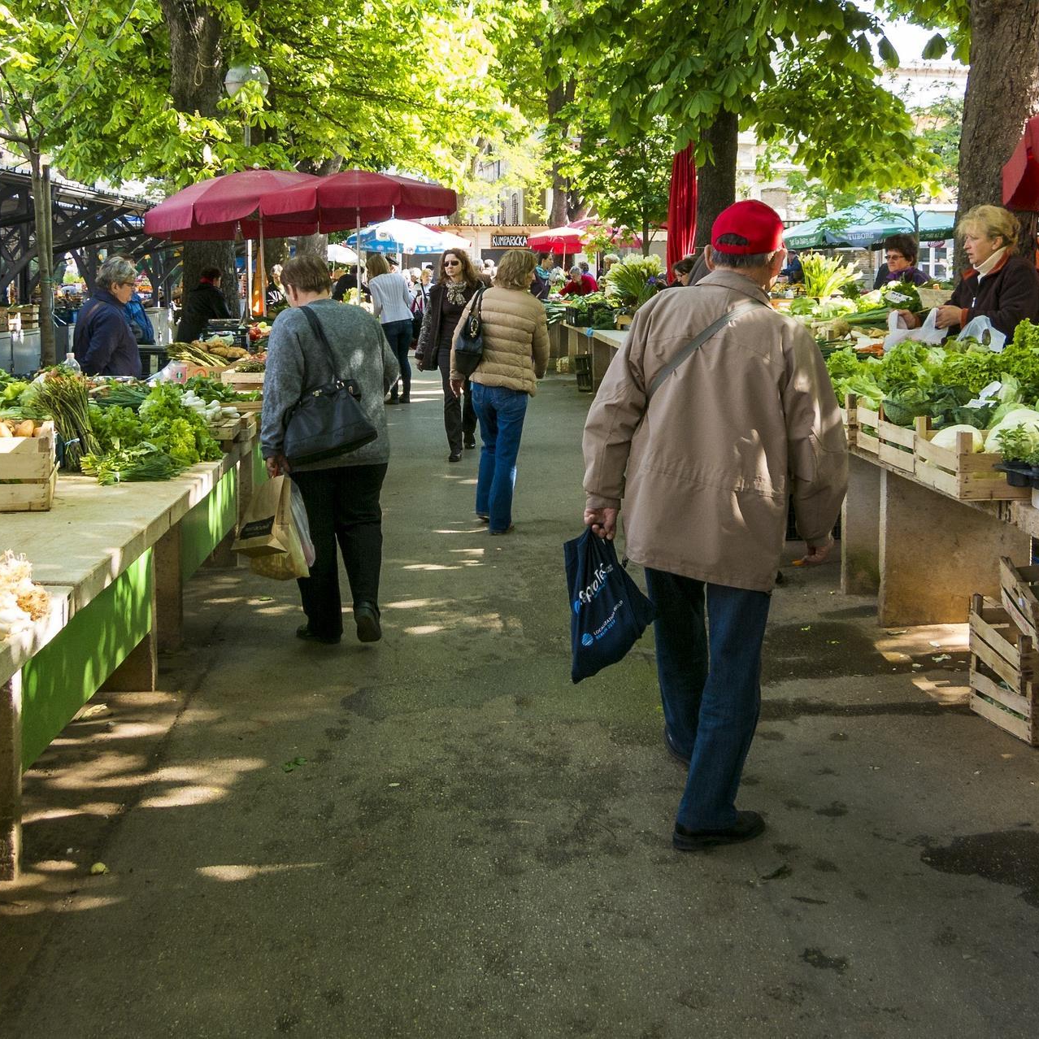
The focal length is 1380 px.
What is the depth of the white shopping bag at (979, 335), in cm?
685.9
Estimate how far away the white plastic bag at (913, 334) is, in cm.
766.0
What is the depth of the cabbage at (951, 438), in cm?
532.0
